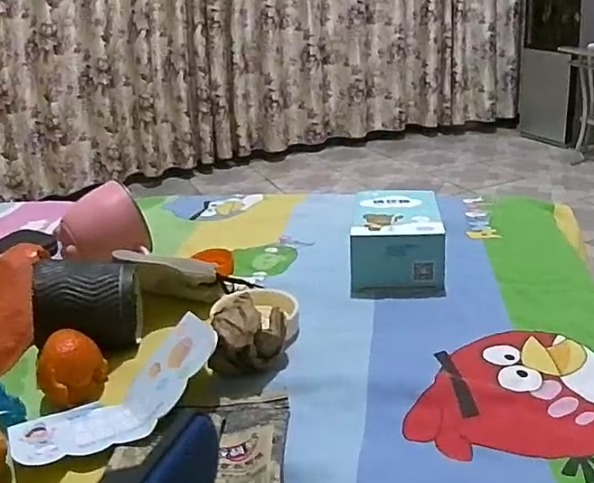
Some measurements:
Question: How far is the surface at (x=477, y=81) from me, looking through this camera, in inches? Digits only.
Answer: 113.9

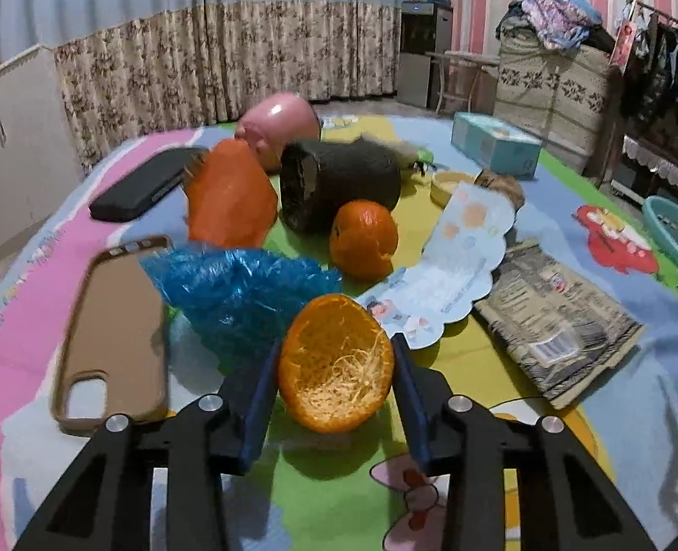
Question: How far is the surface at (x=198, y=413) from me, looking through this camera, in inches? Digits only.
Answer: 2.7

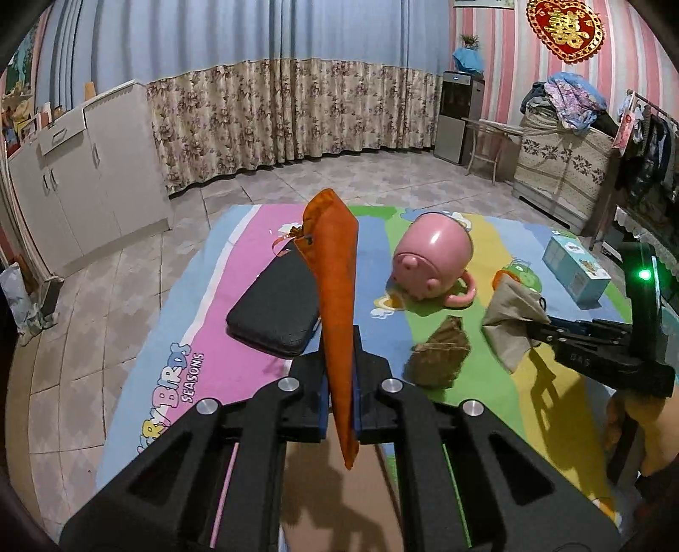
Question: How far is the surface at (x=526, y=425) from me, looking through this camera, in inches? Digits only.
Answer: 5.9

